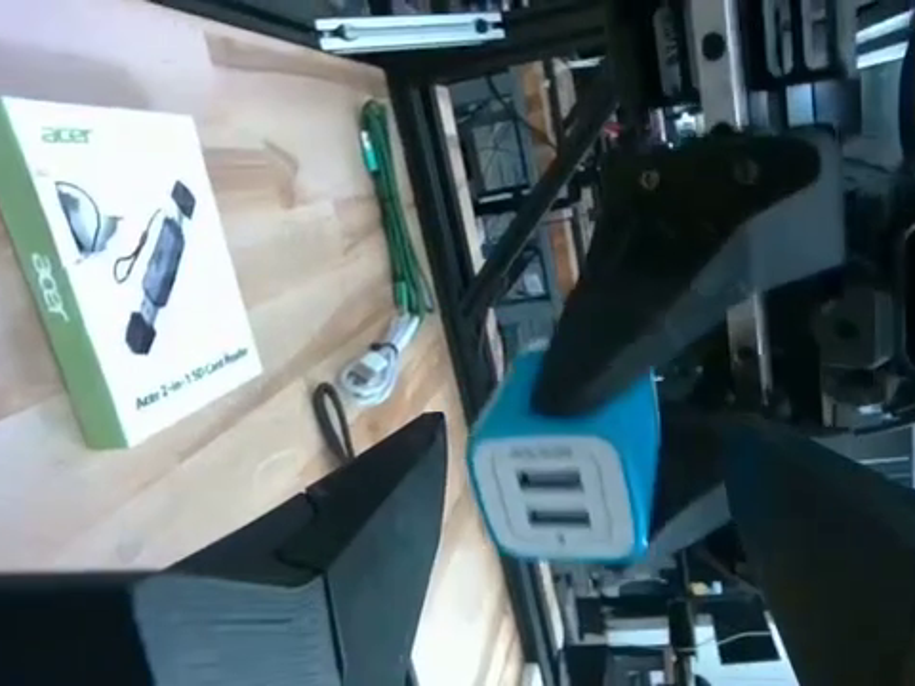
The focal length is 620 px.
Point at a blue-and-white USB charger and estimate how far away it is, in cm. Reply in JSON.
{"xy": [563, 467], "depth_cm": 11.0}
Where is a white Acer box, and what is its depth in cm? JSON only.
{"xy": [96, 168], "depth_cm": 21.0}
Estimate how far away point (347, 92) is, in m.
0.45
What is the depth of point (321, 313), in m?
0.37
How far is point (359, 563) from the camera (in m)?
0.07
